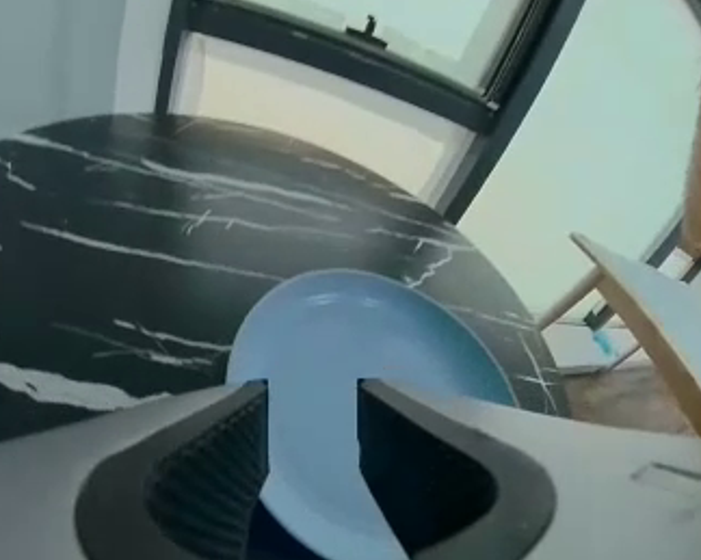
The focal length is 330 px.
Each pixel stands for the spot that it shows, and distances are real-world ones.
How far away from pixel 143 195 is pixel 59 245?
0.391 feet

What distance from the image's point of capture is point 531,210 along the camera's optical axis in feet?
3.84

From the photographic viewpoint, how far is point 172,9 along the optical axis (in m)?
0.49

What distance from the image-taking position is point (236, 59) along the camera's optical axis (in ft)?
2.23

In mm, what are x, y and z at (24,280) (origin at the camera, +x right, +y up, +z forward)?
(-258, -11, 190)

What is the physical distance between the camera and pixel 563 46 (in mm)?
758

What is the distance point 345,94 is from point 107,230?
2.440 ft

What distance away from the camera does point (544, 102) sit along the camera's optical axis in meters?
0.88

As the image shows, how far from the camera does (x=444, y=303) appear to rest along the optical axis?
415 millimetres

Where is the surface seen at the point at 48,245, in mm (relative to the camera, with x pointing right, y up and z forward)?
(-268, 21, 221)

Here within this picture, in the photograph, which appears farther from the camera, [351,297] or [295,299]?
[351,297]

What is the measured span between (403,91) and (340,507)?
0.90m

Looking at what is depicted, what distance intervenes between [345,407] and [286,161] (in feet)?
1.39

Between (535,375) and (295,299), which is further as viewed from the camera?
(535,375)

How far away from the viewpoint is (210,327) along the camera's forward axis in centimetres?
25.3

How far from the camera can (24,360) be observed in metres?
0.16

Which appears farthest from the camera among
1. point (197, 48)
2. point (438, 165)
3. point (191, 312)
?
point (438, 165)

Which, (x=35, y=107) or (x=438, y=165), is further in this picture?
(x=438, y=165)

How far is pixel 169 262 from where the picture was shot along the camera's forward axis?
27.7 centimetres

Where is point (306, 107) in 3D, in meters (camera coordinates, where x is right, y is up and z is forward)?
(-0.116, 0.475, 0.810)

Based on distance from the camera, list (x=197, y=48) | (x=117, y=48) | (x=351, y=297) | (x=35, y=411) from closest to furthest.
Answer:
(x=35, y=411), (x=351, y=297), (x=117, y=48), (x=197, y=48)

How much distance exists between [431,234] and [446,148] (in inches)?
22.55

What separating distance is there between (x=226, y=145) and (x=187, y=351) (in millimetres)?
384
